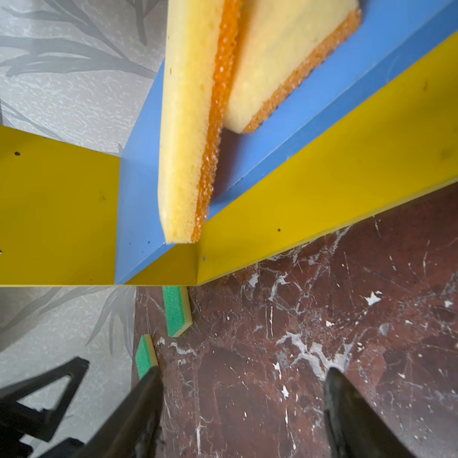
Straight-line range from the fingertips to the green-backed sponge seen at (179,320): 40.3cm.
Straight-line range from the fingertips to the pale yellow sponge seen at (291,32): 11.8cm.
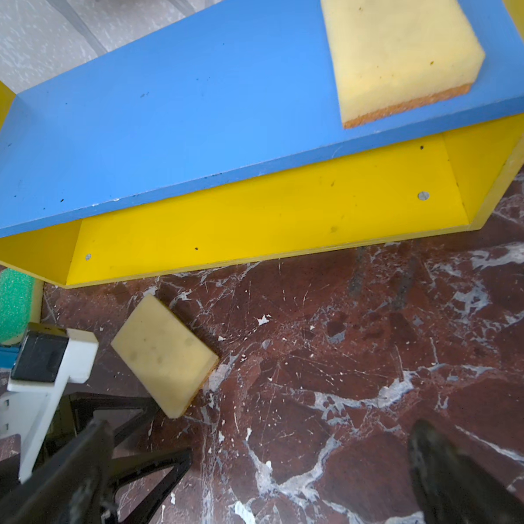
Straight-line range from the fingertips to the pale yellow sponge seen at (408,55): 19.3cm.
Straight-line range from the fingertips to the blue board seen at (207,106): 22.5cm.
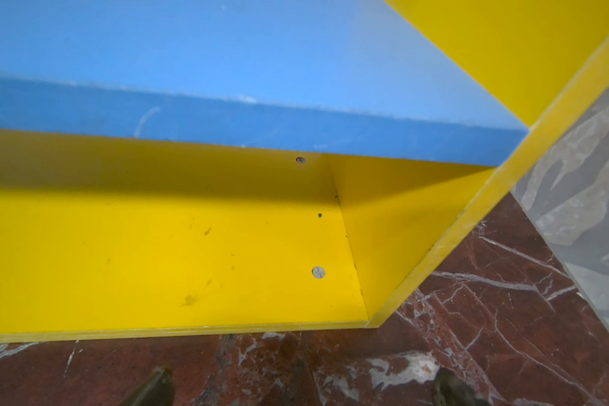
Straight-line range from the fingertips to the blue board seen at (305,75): 9.5cm.
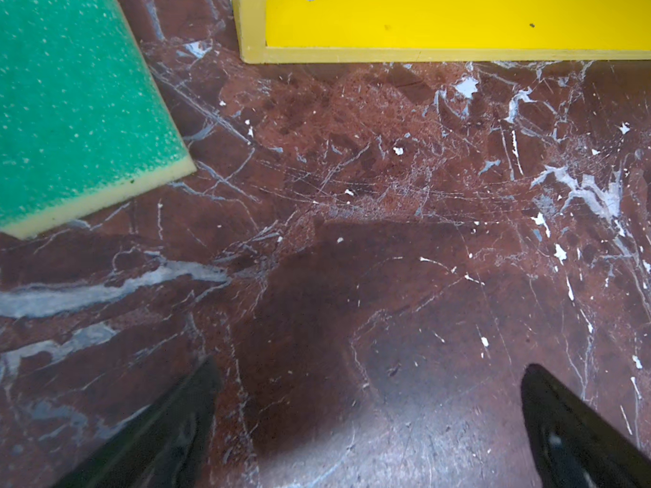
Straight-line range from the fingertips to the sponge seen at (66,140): 14.2cm.
